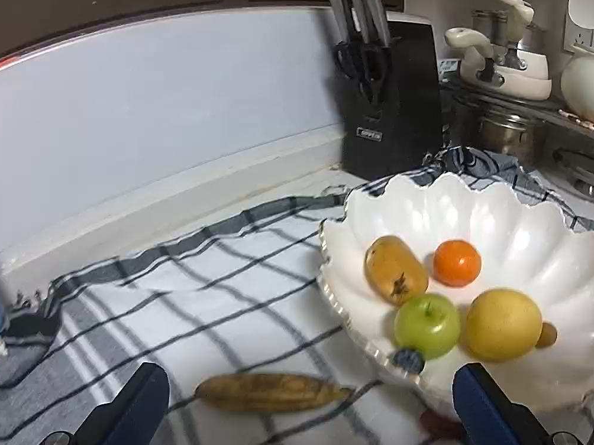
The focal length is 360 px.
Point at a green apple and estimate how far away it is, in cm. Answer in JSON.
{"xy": [427, 325], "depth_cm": 23.7}
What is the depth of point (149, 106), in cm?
34.7
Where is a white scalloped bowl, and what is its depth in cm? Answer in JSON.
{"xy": [581, 288], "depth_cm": 28.1}
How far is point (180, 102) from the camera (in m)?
0.368
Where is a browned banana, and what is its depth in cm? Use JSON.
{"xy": [273, 393], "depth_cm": 22.3}
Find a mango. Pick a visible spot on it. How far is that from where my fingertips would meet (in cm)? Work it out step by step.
Where the fingertips would meet: at (309, 359), depth ≈ 13.1 cm
Mango: at (394, 269), depth ≈ 28.7 cm
Forward = object depth - fingertip depth = 28.7 - 13.1 = 15.6 cm
Right of the fingertips ≈ 6.8 cm
Down from the fingertips ≈ -3.1 cm
Straight-line distance = sqrt(forward^2 + right^2 + down^2) = sqrt(15.6^2 + 6.8^2 + (-3.1)^2) = 17.3 cm
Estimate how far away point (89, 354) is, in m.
0.270
